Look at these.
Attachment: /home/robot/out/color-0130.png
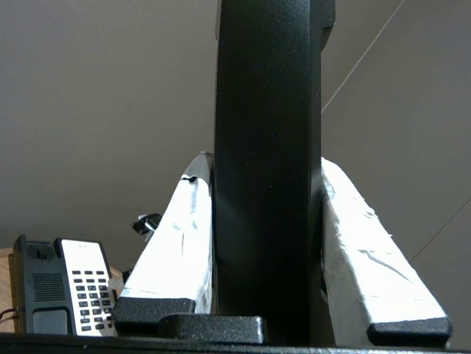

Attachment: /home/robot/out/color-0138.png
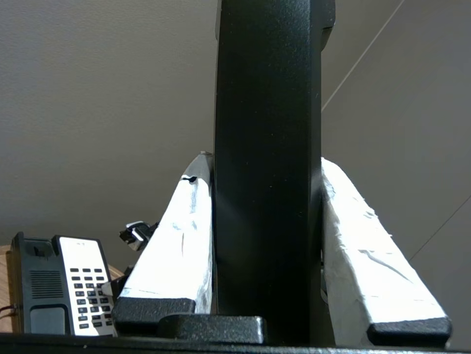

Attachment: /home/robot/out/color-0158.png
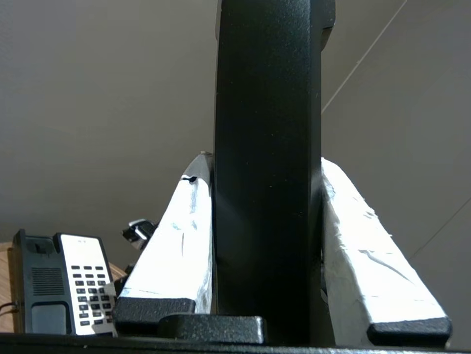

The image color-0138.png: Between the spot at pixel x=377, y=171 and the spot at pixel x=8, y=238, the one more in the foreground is the spot at pixel x=8, y=238.
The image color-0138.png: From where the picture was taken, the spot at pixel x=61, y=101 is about 59 cm away.
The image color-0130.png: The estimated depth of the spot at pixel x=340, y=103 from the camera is 110 cm.
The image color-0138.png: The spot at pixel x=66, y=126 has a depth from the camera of 62 cm.
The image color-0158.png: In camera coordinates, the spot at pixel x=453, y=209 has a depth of 83 cm.
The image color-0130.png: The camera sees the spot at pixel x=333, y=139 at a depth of 110 cm.
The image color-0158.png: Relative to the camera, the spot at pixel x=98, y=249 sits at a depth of 65 cm.
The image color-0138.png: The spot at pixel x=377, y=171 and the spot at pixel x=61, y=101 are 86 cm apart.
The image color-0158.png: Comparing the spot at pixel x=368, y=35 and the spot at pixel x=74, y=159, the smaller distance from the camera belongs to the spot at pixel x=74, y=159.
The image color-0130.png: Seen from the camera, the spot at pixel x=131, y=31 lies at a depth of 60 cm.
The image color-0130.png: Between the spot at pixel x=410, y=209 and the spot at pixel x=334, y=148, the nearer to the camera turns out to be the spot at pixel x=410, y=209.
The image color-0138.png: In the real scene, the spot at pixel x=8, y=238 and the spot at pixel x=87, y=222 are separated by 16 cm, point to point.
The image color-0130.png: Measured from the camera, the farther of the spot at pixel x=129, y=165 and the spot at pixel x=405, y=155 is the spot at pixel x=405, y=155.
